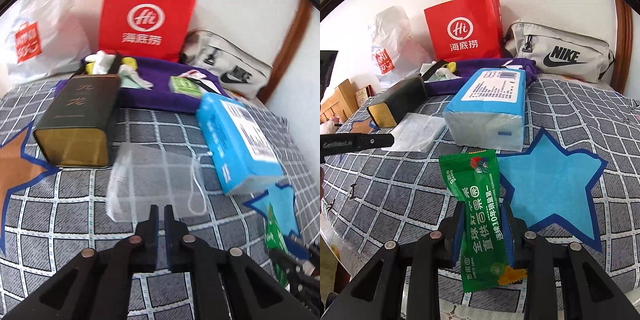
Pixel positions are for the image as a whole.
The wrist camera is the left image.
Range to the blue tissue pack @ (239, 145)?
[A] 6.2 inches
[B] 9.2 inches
A
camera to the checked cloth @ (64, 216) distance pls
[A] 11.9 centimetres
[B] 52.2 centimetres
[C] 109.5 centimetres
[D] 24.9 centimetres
A
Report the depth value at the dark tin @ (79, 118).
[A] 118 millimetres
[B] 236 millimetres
A
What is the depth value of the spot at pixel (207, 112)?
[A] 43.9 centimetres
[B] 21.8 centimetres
B
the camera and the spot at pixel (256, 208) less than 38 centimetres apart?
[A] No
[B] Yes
B
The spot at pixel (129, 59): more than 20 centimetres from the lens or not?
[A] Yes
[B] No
A
